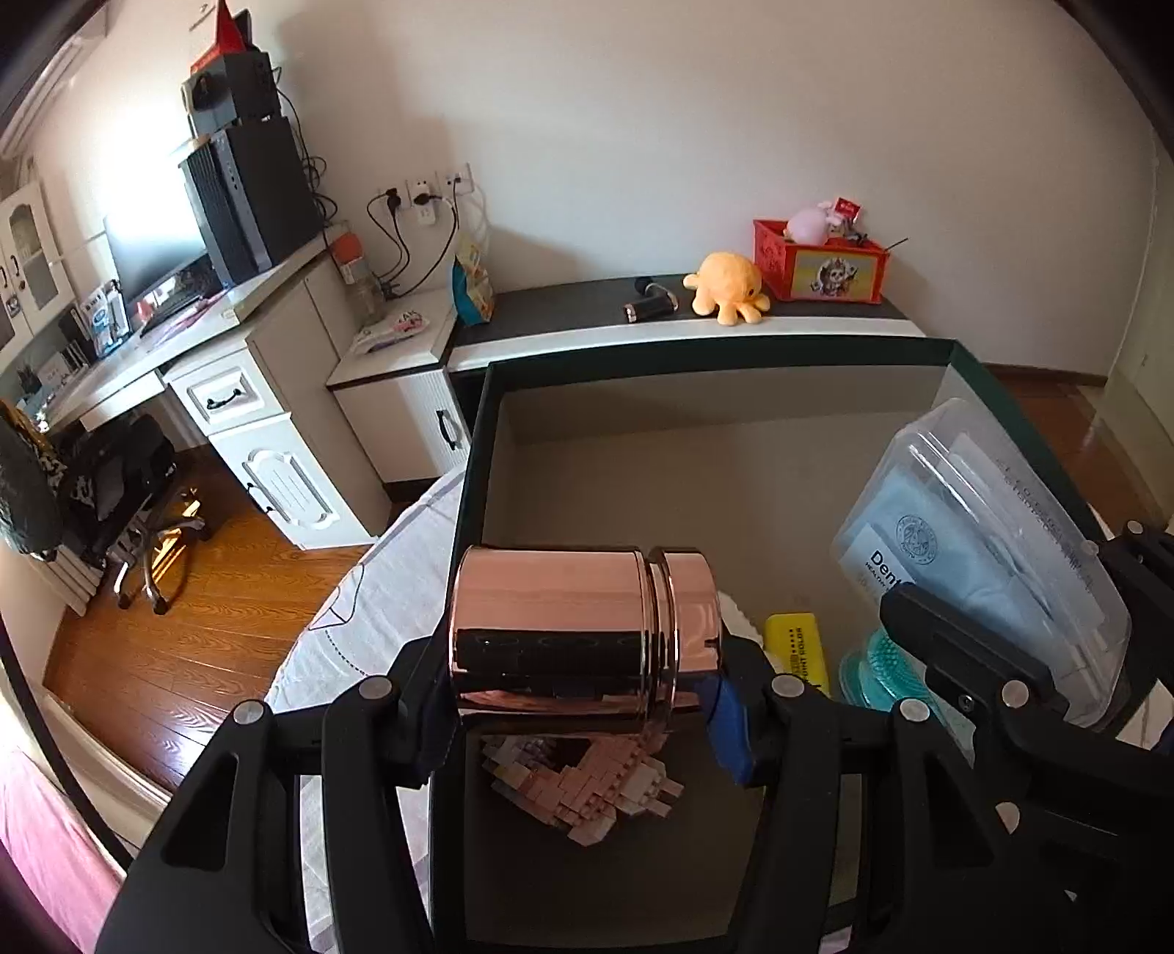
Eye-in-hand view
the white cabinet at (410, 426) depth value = 1.017m
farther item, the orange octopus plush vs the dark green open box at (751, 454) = The orange octopus plush
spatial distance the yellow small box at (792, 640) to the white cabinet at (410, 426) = 1.011m
